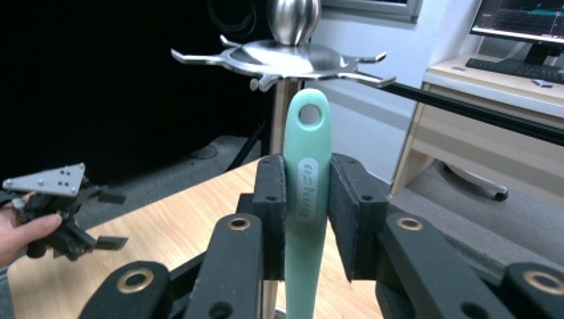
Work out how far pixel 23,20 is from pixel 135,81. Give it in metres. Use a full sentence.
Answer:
Between pixel 23,20 and pixel 135,81, the distance is 0.45 m.
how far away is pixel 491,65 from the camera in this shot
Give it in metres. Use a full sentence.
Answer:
The estimated depth of pixel 491,65 from the camera is 1.34 m.
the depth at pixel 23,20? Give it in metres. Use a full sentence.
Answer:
Measured from the camera, pixel 23,20 is 1.06 m away.
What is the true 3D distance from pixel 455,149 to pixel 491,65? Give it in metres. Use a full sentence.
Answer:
The estimated distance from pixel 491,65 to pixel 455,149 is 0.42 m.
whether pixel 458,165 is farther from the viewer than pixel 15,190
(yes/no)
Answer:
Yes
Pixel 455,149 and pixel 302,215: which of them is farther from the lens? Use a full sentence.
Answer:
Of pixel 455,149 and pixel 302,215, the one farther from the camera is pixel 455,149.
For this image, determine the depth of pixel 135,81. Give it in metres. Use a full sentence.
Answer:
Pixel 135,81 is at a depth of 1.44 m.
